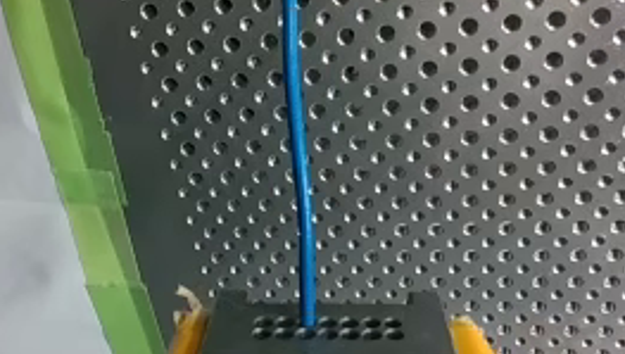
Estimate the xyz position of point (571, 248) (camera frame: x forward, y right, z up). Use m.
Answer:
(0.410, 0.149, -0.041)

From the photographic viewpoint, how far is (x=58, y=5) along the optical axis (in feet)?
1.259

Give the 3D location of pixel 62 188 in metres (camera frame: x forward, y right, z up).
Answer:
(0.449, -0.155, -0.008)

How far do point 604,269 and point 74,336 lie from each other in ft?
1.214

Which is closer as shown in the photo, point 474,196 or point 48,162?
point 474,196

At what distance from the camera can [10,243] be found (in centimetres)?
48.7

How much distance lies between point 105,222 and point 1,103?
0.304 feet

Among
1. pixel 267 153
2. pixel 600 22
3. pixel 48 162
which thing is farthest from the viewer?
pixel 48 162

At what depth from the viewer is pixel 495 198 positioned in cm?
40.1

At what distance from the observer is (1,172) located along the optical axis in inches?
17.93

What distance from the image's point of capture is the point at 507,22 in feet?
1.158

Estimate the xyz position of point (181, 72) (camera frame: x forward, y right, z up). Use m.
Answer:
(0.392, -0.070, 0.056)

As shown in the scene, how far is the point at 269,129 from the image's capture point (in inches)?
16.02

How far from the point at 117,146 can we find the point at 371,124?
0.494ft

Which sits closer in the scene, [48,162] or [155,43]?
[155,43]

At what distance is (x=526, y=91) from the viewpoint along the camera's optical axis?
0.366 m

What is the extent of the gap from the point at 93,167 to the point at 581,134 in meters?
0.278

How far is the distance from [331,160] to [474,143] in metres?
0.079

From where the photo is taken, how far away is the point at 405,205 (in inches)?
16.42

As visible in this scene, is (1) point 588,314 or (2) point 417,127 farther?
(1) point 588,314

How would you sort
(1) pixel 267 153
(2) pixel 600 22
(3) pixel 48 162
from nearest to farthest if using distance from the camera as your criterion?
(2) pixel 600 22 → (1) pixel 267 153 → (3) pixel 48 162

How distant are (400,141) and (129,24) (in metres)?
0.156

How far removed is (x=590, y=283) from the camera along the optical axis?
1.382ft
